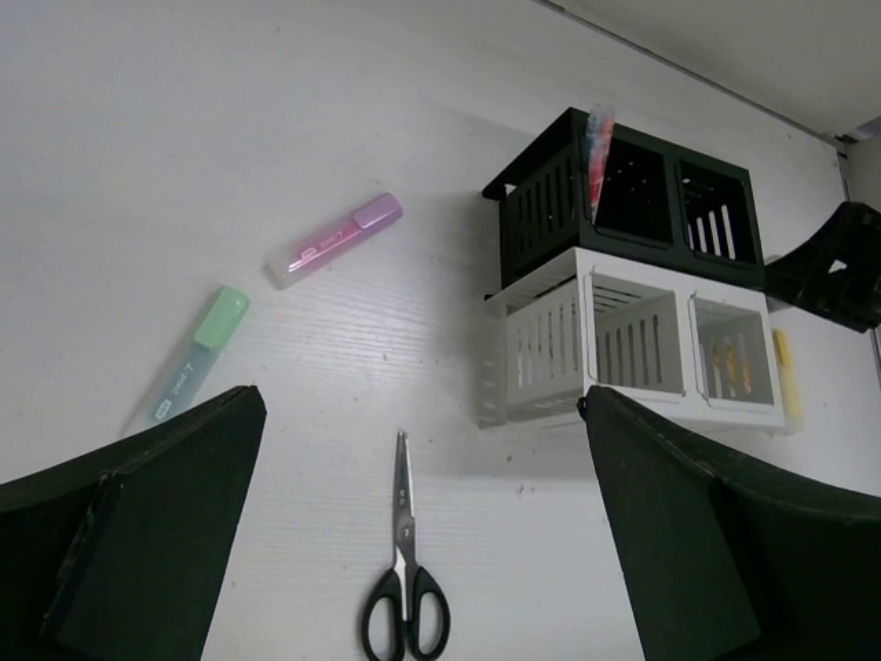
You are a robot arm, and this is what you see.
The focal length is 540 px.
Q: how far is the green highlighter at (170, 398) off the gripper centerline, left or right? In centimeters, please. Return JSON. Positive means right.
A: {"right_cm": -16}
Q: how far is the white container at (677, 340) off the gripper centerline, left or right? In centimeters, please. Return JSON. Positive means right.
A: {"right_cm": 17}
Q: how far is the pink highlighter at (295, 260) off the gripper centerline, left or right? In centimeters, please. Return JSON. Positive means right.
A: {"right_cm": -10}
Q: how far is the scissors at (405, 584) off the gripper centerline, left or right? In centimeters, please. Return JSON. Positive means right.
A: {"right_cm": -2}
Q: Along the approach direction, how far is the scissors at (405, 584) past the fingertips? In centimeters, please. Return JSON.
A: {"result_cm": 2}
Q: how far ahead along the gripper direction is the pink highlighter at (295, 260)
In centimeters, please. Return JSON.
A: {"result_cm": 21}
